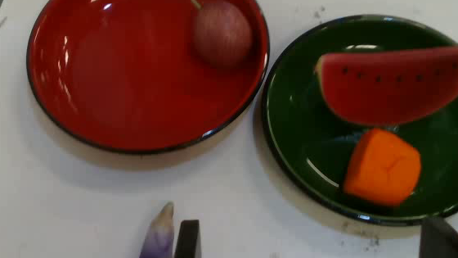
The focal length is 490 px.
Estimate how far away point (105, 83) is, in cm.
52.4
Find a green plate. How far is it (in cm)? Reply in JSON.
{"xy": [312, 143], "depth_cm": 48.8}
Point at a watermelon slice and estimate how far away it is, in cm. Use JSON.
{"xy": [397, 86], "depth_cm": 45.3}
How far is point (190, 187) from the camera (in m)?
0.475
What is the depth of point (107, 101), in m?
0.514
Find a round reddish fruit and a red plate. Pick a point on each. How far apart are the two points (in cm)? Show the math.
Round reddish fruit: pixel (222, 34), depth ~ 48.3 cm
Red plate: pixel (117, 75), depth ~ 52.8 cm
Offset in the image plane ~ 11.7 cm
Depth offset = 52.8 - 48.3 = 4.5 cm
Total distance = sqrt(offset in the image plane**2 + depth offset**2) = sqrt(11.7**2 + 4.5**2) = 12.5 cm
